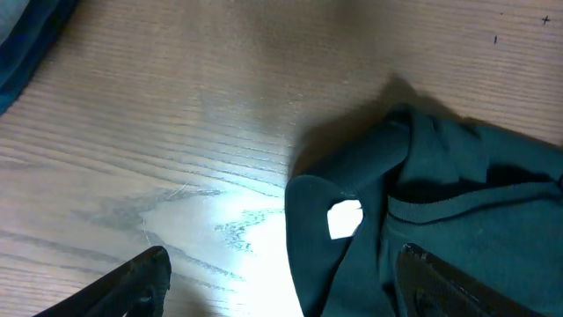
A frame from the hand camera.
The gripper is, relative to the small white tag in this image, on the left.
Horizontal direction the cloth near (454, 183) must be moved in the image to align with the gripper: left.
